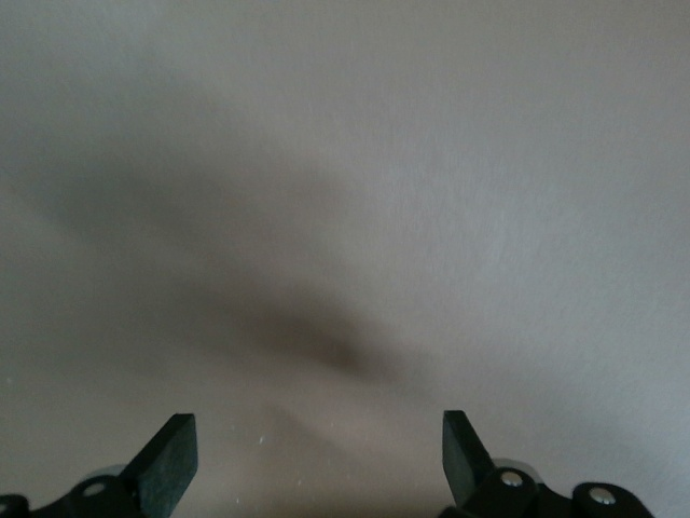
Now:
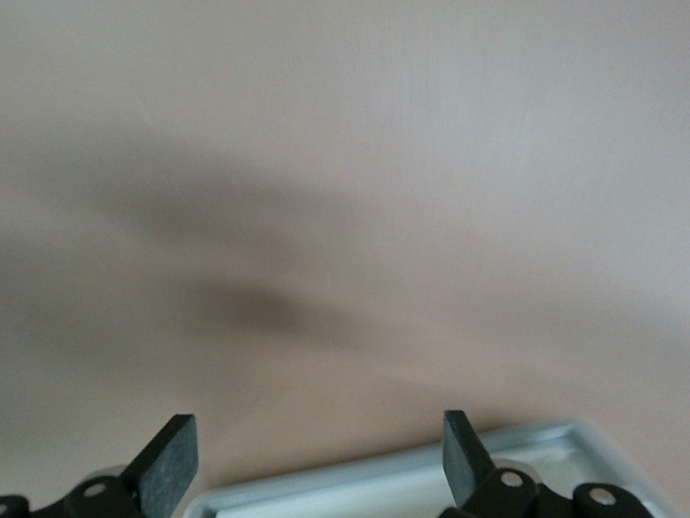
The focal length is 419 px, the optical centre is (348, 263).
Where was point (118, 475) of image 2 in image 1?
on the gripper
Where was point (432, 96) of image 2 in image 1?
hidden
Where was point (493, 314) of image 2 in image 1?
out of view
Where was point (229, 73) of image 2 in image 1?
[364, 432]
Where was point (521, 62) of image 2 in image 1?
[657, 485]
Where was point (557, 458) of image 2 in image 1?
out of view
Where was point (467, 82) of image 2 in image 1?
hidden
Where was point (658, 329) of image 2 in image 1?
out of view
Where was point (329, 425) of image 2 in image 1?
out of view
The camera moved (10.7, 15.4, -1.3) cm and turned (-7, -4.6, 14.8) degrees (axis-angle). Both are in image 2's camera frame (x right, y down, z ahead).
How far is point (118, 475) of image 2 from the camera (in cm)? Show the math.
In image 1: it moves with the camera, so can't triangulate
Depth ~ 11.3 cm
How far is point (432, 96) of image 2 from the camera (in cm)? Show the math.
In image 1: hidden, so can't triangulate
Depth ~ 23.3 cm
